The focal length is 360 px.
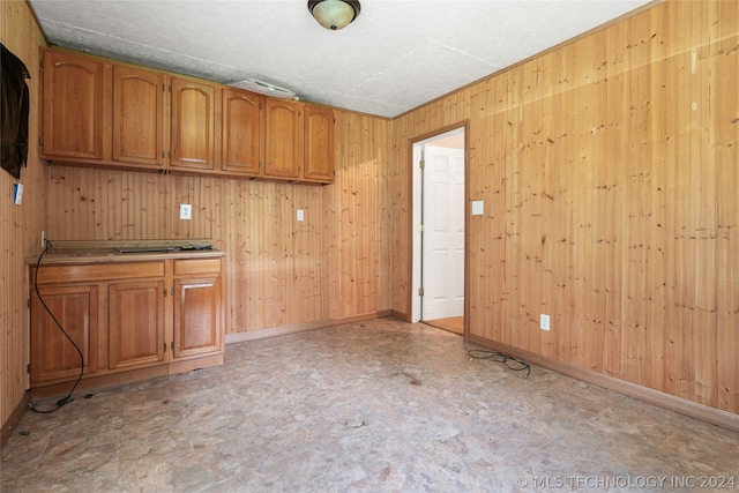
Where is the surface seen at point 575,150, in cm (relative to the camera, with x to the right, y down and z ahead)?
(153, -71, 270)

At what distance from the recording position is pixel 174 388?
253 cm

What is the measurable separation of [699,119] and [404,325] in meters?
3.11

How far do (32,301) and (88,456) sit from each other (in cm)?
112

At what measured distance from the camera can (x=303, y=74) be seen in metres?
3.29

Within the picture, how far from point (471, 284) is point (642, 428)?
5.71ft

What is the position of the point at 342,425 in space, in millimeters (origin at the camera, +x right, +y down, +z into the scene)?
(-154, 1018, 2062)

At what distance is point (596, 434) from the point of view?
6.48ft

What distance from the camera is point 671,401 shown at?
2229mm

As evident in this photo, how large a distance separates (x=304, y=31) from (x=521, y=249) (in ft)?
7.92

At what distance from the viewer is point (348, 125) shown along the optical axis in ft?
14.1

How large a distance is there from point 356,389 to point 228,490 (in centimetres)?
111

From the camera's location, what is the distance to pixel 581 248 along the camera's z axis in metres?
2.67

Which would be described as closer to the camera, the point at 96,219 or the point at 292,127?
the point at 96,219

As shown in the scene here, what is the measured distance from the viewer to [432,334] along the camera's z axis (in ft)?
12.8

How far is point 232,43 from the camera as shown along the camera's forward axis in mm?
2730

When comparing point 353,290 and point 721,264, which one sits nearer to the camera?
point 721,264

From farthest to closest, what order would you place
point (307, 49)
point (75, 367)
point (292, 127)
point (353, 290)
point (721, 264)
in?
1. point (353, 290)
2. point (292, 127)
3. point (307, 49)
4. point (75, 367)
5. point (721, 264)

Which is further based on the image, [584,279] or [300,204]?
[300,204]

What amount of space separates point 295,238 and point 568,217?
8.68ft

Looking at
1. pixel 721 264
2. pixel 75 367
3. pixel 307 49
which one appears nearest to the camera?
pixel 721 264

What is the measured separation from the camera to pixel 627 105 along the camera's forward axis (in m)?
2.41

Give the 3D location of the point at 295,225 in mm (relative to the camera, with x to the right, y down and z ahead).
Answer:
(-819, -229, 3990)
